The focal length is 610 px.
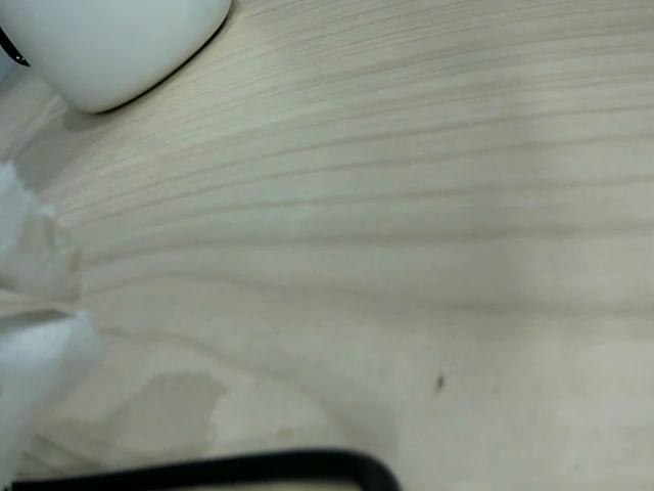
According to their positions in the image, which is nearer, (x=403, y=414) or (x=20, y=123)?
(x=403, y=414)

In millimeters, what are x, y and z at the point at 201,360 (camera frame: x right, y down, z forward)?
(-25, 16, 95)

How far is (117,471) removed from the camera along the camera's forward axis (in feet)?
0.281

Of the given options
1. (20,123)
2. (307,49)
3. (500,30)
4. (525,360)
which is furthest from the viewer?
(20,123)

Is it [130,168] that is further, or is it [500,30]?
[130,168]

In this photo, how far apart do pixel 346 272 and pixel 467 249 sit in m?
0.019

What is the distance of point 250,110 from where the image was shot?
0.142 metres

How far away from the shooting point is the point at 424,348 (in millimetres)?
78

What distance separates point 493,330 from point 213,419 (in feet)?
0.141

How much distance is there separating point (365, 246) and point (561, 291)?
0.033 metres

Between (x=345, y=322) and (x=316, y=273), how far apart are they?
0.012m

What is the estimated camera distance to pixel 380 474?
0.069 metres

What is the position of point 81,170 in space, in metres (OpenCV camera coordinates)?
(-0.087, -0.029, 0.175)

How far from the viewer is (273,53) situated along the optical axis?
160 millimetres

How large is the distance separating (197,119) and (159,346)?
2.91 inches

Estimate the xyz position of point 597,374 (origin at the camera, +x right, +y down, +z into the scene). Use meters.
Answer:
(0.028, 0.013, 0.065)

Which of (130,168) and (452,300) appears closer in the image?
(452,300)

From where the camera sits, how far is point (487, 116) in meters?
0.102

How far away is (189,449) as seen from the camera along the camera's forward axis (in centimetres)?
8.5

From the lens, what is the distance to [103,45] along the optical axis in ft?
0.542

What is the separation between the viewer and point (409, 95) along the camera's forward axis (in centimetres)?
11.7

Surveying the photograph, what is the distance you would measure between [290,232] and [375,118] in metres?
0.030

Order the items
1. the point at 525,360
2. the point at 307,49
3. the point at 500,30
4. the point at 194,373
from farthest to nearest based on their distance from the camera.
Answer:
the point at 307,49 > the point at 500,30 > the point at 194,373 > the point at 525,360
